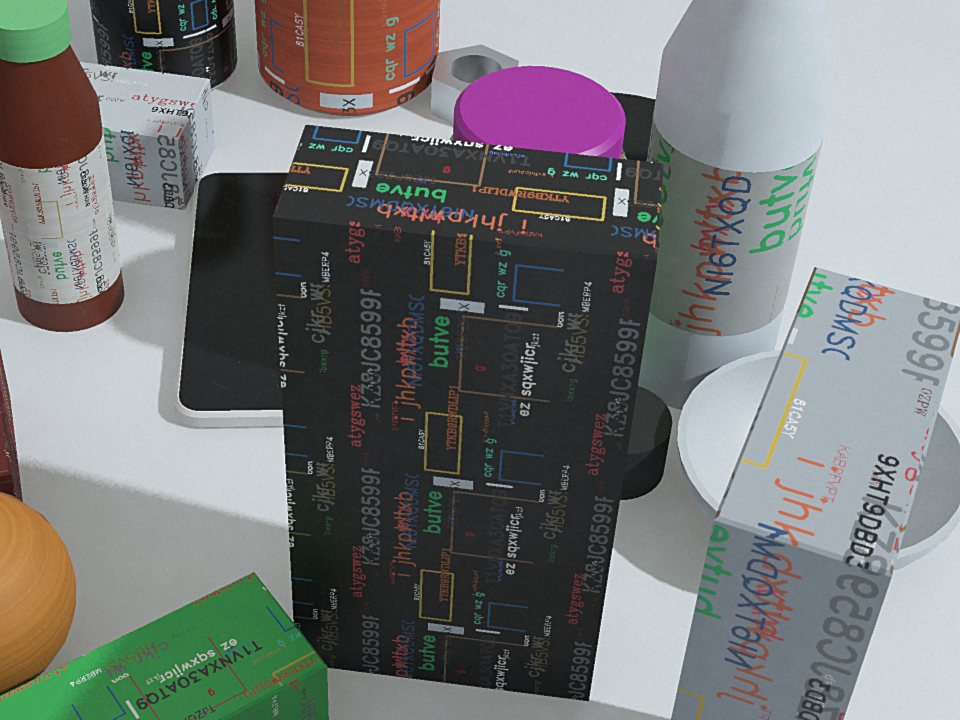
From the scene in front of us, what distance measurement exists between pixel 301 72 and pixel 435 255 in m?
0.361

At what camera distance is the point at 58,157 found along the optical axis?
1.946 ft

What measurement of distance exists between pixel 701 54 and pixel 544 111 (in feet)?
0.181

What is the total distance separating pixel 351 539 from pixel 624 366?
0.363 ft

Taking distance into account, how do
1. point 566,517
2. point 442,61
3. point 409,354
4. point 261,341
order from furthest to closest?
point 442,61 > point 261,341 > point 566,517 > point 409,354

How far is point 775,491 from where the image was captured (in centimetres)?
33.9

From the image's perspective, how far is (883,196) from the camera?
74.0 centimetres

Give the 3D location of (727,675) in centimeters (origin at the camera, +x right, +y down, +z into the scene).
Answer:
(5.5, 7.0, 36.3)

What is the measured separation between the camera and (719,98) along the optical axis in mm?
538

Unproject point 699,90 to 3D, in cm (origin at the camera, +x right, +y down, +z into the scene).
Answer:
(7.3, -9.0, 54.2)

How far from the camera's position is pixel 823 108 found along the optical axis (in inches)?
21.65

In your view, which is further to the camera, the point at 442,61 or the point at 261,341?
the point at 442,61

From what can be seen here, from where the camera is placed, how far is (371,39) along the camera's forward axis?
73.4 cm

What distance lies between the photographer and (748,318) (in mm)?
601

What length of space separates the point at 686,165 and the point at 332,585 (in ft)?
0.618

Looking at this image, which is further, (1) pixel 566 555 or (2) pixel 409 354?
(1) pixel 566 555

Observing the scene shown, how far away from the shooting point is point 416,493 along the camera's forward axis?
472 mm
